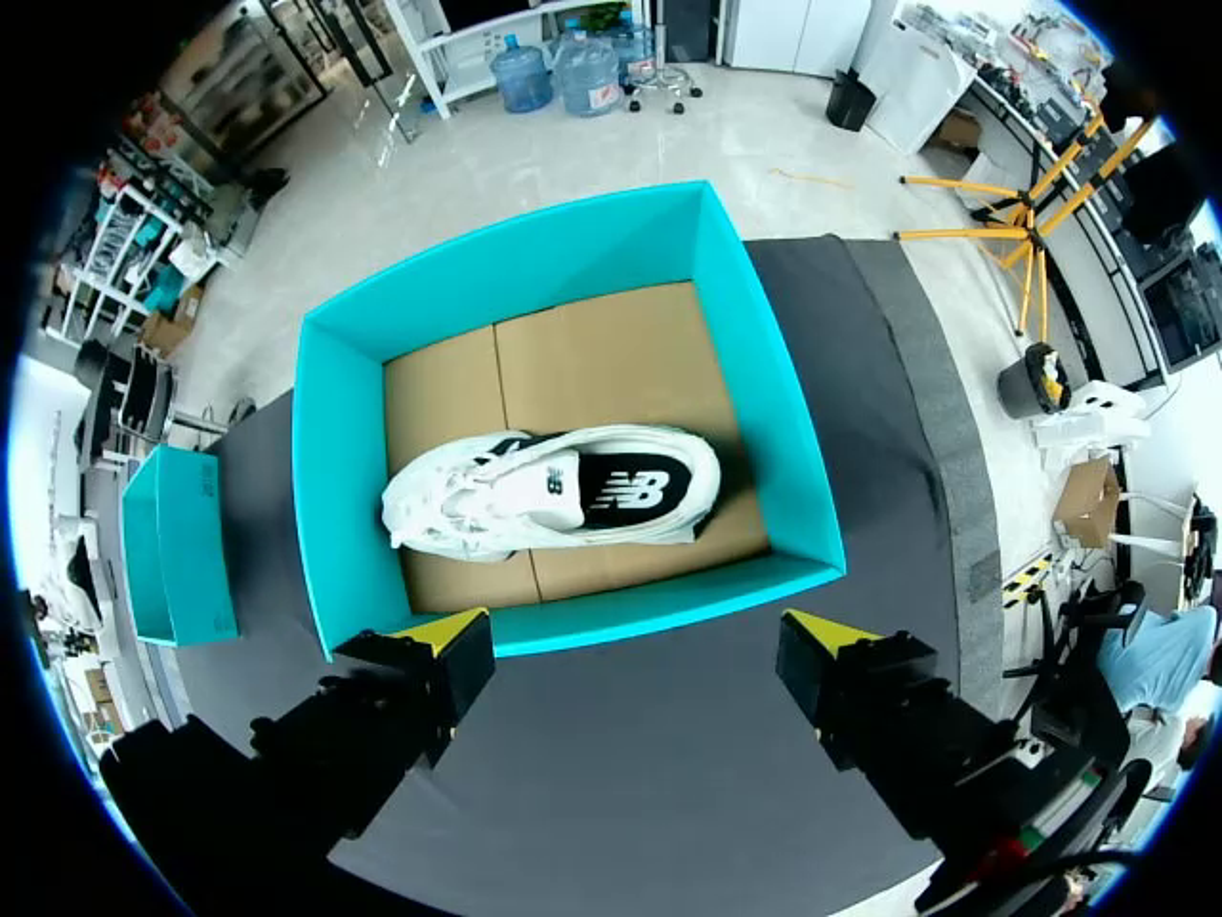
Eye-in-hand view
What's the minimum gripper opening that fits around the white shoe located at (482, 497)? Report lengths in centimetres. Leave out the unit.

7.5

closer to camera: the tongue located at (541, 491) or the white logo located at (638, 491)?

tongue

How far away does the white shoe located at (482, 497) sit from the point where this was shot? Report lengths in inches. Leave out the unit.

10.7

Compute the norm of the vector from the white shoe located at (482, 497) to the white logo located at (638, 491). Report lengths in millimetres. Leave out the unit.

117

